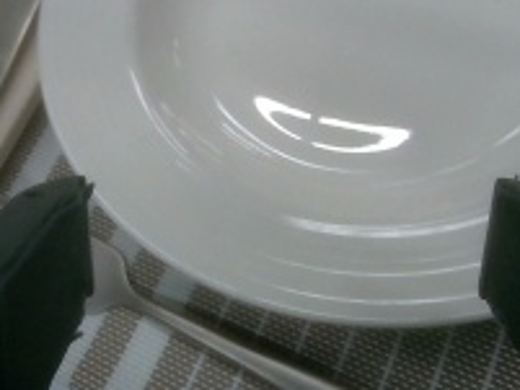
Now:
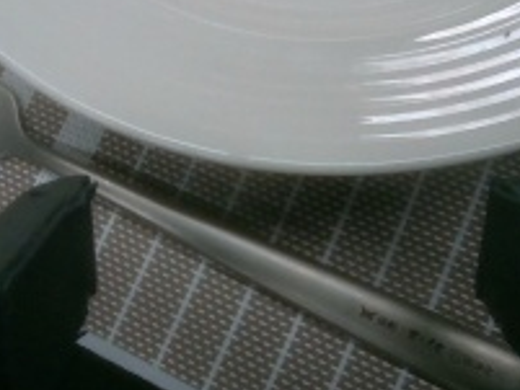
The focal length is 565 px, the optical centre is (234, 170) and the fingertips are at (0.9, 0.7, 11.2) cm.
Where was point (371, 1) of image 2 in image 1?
[401, 184]
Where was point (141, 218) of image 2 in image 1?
[227, 358]
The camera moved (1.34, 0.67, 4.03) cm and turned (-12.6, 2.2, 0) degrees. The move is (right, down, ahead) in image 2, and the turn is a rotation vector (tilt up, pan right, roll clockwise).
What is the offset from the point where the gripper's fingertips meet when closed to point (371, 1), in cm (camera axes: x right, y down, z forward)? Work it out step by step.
Same point in image 1: (401, 184)
Lens distortion: small
With the camera's turn undone = (401, 184) rotated by (12.6, -2.2, 0) degrees = (380, 59)
Parallax in y = 59 - 1 = 58 px
Pixels from centre = 59 - 170 = -111 px
Depth = (focal length * move down - pixels from centre * move ahead) / parallax = (565 * 0.67 - (-111) * 4.03) / 58 = (378.55 - (-447.33)) / 58 = 825.88 / 58 = 14.2 cm
Right of the camera = (x - centre x) * depth / focal length = (371 - 234) * 14.2 / 565 = 3.4 cm
Down from the camera = (y - centre y) * depth / focal length = (1 - 170) * 14.2 / 565 = -4.2 cm
From the fingertips = (right, down, depth) - fingertips = (3.4, -4.2, 14.2) - (0.9, 0.7, 11.2) = (2.5, -4.9, 3.0) cm
Is that point where the fingertips would close? no
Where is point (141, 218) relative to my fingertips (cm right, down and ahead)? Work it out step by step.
Same point in image 1: (227, 358)
Lens distortion: small
With the camera's turn undone = (227, 358) rotated by (12.6, -2.2, 0) degrees = (206, 228)
Parallax in x = 206 - 141 = 65 px
Pixels from centre = 206 - 234 = -28 px
Depth = (focal length * move right - pixels from centre * move ahead) / parallax = (565 * 1.34 - (-28) * 4.03) / 65 = (757.1 - (-112.84)) / 65 = 869.94 / 65 = 13.4 cm
Right of the camera = (x - centre x) * depth / focal length = (141 - 234) * 13.4 / 565 = -2.2 cm
Down from the camera = (y - centre y) * depth / focal length = (218 - 170) * 13.4 / 565 = 1.1 cm
From the fingertips = (right, down, depth) - fingertips = (-2.2, 1.1, 13.4) - (0.9, 0.7, 11.2) = (-3.1, 0.4, 2.2) cm
Is that point where the fingertips would close? no
